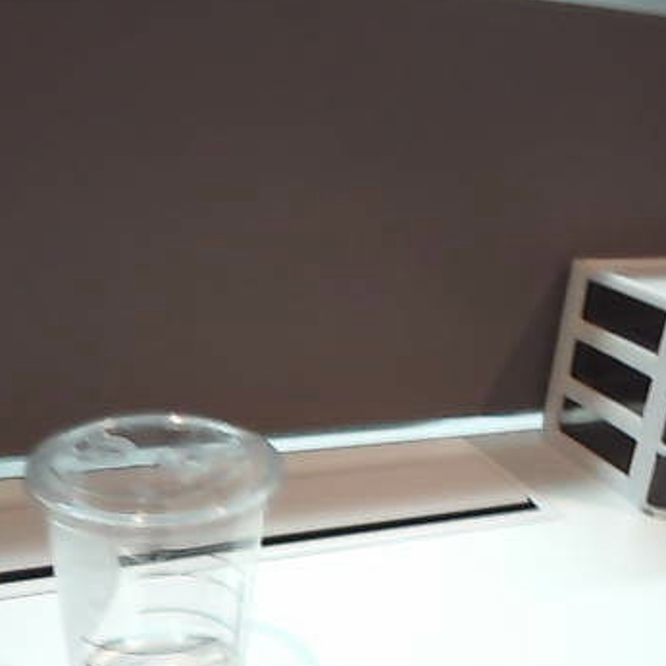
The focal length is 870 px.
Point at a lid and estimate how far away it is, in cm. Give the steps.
Pixel: (154, 464)
Opposite edges: (27, 469), (280, 469)
Apparent span = 280 - 27 = 253 px
Actual span ~ 9.2 cm
Distance = focal length * actual span / apparent span = 870 * 9.2 / 253 = 31.6 cm
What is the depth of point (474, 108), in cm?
61.4
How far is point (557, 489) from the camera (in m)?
0.674
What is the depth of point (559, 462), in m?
0.721
